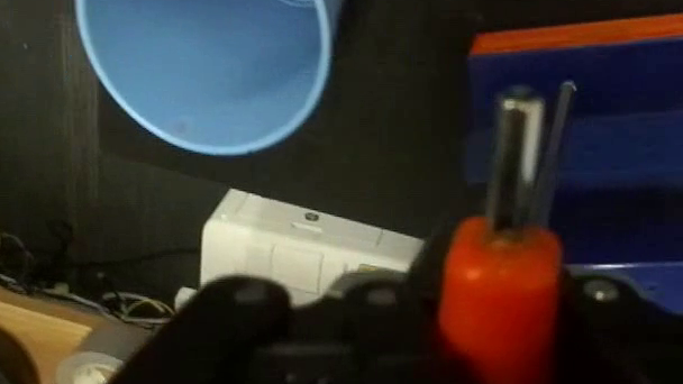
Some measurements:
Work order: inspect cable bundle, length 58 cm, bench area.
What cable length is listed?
58 cm

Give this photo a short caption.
Workspace seen from a gripper camera

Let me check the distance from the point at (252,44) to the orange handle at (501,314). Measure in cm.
That's roughly 26.2 centimeters.

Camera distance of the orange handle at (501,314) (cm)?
Roughly 11.6 centimeters.

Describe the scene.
A blurry close-up shows an orange-handled tool with a metal shaft in front of a dark gripper. Behind it are a round light-blue container, a white electrical box and a dark blue object with an orange edge. Wires and a roll of tape lie at the lower left.

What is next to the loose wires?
A white box-like electrical fitting is next to the loose wires.

